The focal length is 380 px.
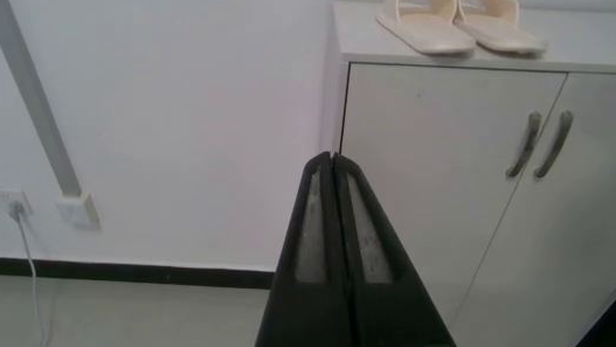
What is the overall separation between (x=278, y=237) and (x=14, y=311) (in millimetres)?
633

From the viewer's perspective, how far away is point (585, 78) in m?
0.398

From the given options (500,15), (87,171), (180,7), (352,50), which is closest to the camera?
(352,50)

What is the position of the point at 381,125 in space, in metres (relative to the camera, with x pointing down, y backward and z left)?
(-0.052, -0.415, -0.079)

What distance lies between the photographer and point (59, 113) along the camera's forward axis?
673mm

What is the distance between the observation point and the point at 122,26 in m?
0.595

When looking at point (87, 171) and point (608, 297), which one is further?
point (87, 171)

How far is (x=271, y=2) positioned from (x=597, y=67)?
0.430m

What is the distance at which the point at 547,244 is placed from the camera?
0.531m

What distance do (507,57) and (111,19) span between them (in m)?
0.563

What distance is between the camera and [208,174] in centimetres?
74.9

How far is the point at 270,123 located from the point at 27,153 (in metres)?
0.477

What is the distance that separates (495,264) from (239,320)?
1.877ft

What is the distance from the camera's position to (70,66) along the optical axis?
0.627 meters

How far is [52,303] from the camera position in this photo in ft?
2.811

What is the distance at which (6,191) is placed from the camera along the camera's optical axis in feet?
2.505

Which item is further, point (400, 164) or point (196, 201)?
point (196, 201)

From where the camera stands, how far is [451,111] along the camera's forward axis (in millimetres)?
410

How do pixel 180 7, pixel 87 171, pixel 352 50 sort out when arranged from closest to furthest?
pixel 352 50, pixel 180 7, pixel 87 171

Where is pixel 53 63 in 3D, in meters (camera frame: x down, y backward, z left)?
(-0.184, -0.624, 0.428)

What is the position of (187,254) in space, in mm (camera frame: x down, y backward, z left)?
(188, -873, 282)

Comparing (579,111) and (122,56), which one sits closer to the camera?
(579,111)

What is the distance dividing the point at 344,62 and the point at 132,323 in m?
0.781
